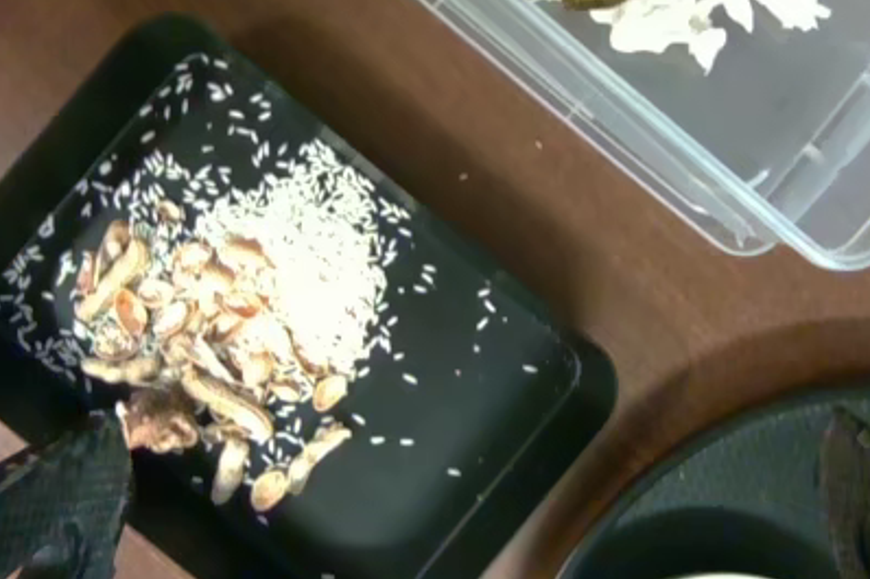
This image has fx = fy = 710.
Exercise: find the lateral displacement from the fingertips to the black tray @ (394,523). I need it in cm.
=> Roughly 4.2 centimetres to the left.
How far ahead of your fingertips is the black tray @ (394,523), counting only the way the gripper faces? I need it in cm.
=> 16.9 centimetres in the pointing direction.
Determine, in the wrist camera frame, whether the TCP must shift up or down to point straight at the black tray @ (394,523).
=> Nudge it down.
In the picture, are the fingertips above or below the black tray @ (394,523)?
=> The fingertips appear above the black tray @ (394,523) in the picture.
